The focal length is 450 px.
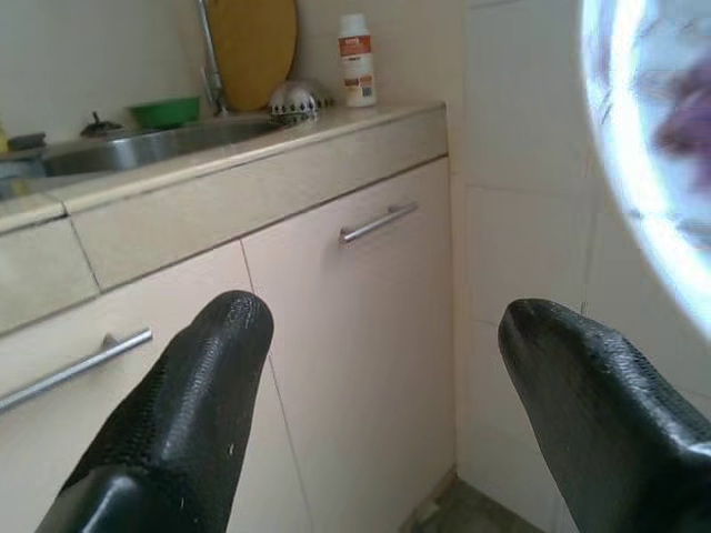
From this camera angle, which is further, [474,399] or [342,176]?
[474,399]

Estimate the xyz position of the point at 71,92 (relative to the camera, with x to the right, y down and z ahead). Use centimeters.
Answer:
(-54.3, -33.0, 85.5)

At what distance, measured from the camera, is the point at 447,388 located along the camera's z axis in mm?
930

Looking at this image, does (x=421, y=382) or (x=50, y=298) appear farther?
(x=421, y=382)

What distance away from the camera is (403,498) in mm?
935

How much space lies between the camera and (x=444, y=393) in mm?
930

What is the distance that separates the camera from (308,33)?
2.720ft

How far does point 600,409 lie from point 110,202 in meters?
0.406

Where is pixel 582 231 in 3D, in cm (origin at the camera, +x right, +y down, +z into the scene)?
(30.5, -4.7, 60.8)

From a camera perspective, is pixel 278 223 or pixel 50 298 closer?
pixel 50 298

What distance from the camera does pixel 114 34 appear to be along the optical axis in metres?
0.879

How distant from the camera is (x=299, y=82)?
31.77 inches

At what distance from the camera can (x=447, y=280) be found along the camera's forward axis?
0.827 m

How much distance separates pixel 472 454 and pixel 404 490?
169mm

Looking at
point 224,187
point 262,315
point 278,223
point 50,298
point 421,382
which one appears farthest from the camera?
point 421,382

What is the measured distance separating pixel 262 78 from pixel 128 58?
0.896ft

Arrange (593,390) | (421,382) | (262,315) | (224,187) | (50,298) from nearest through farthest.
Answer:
(593,390)
(262,315)
(50,298)
(224,187)
(421,382)

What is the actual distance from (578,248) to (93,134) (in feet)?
2.863

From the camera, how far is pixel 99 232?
1.246ft

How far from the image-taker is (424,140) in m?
0.672

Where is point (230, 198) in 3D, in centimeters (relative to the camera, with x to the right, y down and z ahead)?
(-13.0, -7.0, 46.4)

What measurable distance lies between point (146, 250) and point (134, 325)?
0.075 meters

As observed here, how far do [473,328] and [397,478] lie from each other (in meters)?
0.335
